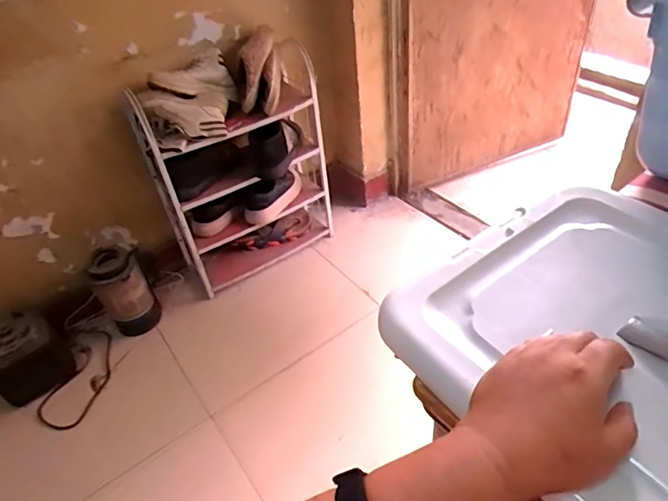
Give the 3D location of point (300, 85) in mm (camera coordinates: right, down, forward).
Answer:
(-107, -522, 1535)

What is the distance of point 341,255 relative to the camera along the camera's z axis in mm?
1688

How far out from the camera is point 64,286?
4.651 feet

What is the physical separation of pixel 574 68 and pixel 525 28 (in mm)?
292

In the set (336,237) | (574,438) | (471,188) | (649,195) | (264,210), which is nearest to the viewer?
(574,438)

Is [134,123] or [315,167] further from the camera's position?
[315,167]

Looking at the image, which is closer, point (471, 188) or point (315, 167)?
point (315, 167)

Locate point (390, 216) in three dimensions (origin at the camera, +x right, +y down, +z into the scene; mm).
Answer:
(203, -122, 1754)

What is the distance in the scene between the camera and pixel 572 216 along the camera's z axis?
51.2 cm

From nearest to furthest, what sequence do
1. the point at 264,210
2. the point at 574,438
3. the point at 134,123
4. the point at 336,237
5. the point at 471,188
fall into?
the point at 574,438 → the point at 134,123 → the point at 264,210 → the point at 336,237 → the point at 471,188

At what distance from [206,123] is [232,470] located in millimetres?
921

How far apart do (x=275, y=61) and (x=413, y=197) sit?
2.484 ft

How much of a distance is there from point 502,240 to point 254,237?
1.185 m

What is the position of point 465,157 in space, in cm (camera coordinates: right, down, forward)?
(52.0, -37.0, 191.9)

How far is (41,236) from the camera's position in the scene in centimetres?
130.9

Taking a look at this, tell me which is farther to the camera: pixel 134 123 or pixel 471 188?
pixel 471 188

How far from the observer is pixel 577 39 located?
1.800 meters

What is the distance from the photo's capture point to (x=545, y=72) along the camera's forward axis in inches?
71.87

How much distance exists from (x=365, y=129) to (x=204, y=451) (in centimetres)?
111.7

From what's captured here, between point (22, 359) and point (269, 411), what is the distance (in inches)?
25.69

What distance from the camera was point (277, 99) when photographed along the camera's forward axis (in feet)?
4.450

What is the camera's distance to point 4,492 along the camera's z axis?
1152 mm

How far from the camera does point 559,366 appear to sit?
12.67 inches
